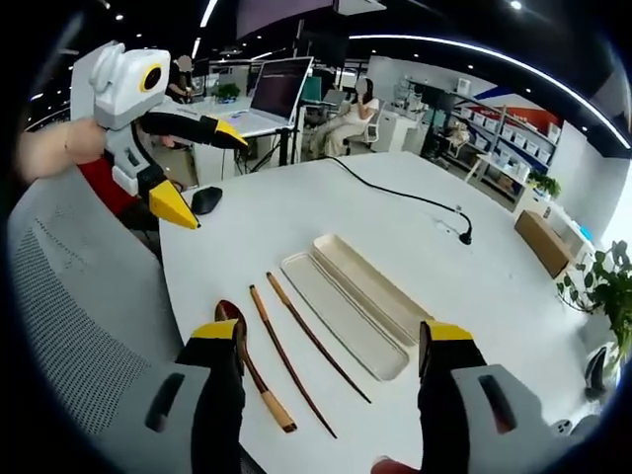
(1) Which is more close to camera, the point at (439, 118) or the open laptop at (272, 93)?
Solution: open laptop at (272, 93)
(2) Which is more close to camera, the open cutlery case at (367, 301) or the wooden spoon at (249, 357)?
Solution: wooden spoon
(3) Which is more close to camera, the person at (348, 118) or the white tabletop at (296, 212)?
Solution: white tabletop
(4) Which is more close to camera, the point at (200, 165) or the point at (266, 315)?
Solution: point at (266, 315)
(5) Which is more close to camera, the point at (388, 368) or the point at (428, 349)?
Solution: point at (428, 349)
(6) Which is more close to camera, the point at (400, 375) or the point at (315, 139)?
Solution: point at (400, 375)
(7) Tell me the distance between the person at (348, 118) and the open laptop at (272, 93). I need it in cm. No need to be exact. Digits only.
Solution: 175
